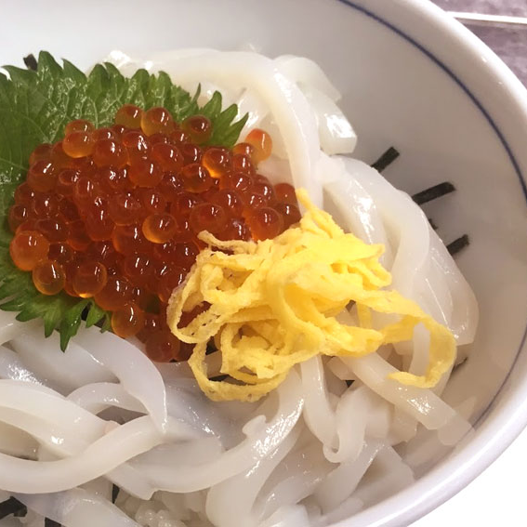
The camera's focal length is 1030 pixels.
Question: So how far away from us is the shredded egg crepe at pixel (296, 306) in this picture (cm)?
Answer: 16.3

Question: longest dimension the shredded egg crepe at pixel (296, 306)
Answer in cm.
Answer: 4.5

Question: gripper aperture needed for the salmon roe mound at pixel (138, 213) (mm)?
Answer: 48

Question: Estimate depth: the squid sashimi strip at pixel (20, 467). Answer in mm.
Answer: 157

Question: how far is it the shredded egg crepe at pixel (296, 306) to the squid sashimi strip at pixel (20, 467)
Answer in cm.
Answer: 5.0

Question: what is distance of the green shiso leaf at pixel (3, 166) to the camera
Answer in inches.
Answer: 7.3

